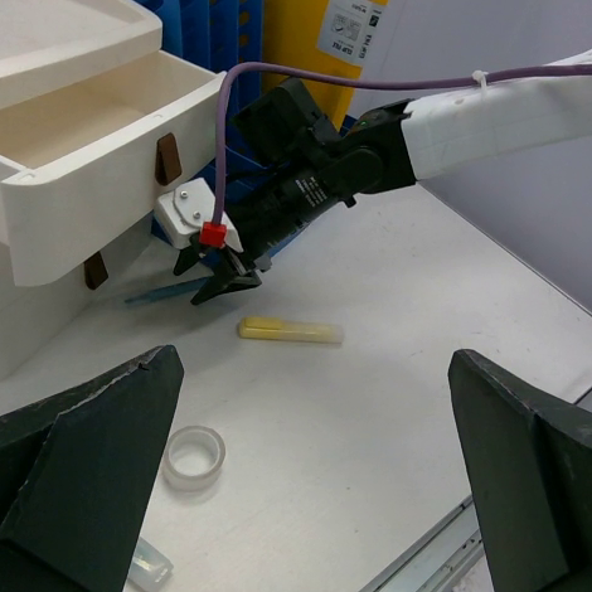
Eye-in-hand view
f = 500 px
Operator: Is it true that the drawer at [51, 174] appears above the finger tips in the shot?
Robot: yes
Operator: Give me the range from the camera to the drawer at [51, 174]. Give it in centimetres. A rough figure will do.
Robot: about 28 centimeters
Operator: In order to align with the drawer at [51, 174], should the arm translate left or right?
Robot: left
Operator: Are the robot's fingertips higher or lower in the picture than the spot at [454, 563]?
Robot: higher
